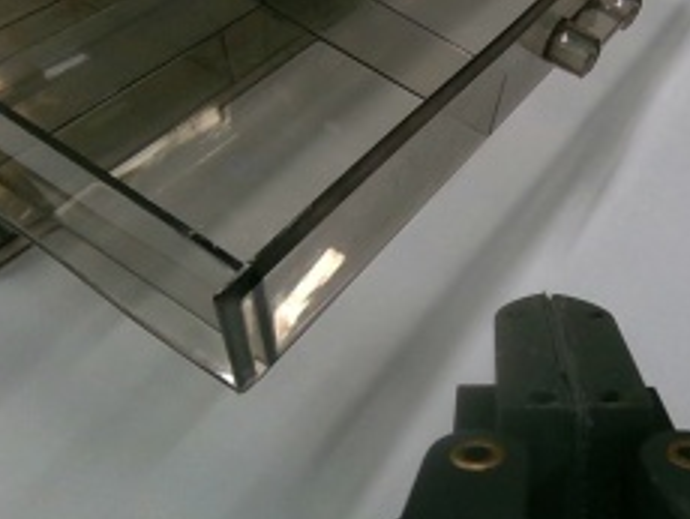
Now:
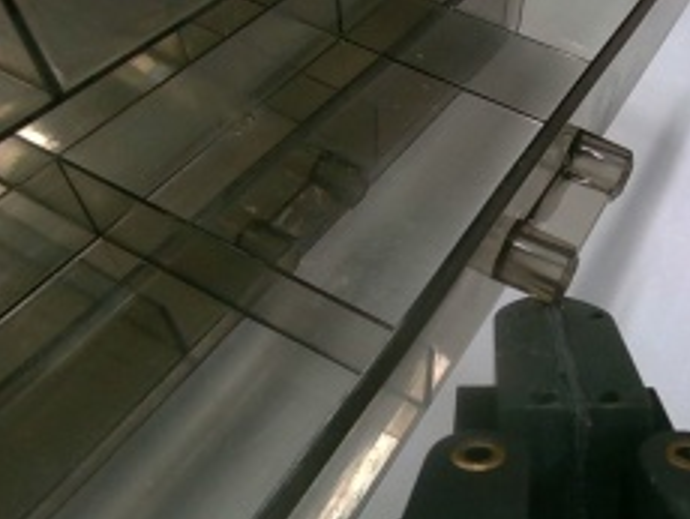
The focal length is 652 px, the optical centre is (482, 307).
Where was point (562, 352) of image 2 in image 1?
on the gripper
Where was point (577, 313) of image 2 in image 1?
on the gripper
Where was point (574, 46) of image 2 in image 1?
out of view
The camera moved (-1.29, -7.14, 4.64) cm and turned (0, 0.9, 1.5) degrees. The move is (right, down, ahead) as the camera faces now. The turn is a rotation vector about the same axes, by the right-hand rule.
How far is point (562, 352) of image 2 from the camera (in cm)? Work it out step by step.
Same point in image 1: it moves with the camera, so can't triangulate
Depth by eye ≈ 9.1 cm
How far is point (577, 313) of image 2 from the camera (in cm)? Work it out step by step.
Same point in image 1: it moves with the camera, so can't triangulate
Depth by eye ≈ 10.5 cm
